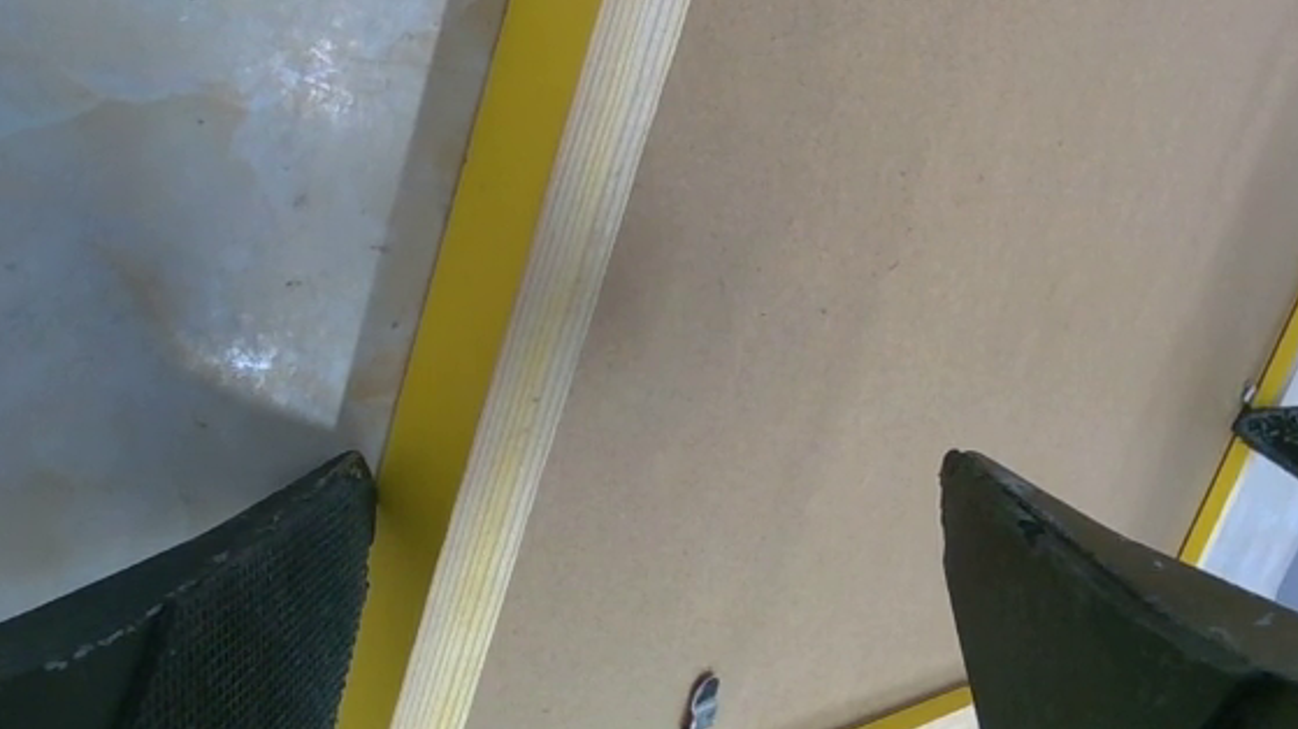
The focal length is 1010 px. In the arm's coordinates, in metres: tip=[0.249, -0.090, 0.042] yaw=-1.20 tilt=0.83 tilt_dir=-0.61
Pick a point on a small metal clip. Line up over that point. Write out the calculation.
Small metal clip: at (700, 718)
Where the gripper would land: (557, 417)
Error right in the picture ≈ 0.041 m
Error up in the picture ≈ -0.100 m
Picture right, in the arm's axes = (cos(yaw), sin(yaw)) = (cos(-1.20), sin(-1.20)) = (0.362, -0.932)
Picture up, in the arm's axes = (-sin(yaw), cos(yaw)) = (0.932, 0.362)
Move = error right × picture right + error up × picture up = 0.041 × (0.362, -0.932) + (-0.100) × (0.932, 0.362) = (-0.078, -0.074) m
Target = tip + move = (0.249, -0.090) + (-0.078, -0.074) = (0.171, -0.164) m
Length of the move = √((-0.078)² + (-0.074)²) = 0.108 m
Lined up before the move (within 0.02 m)? 0.108 ≥ 0.02, so no
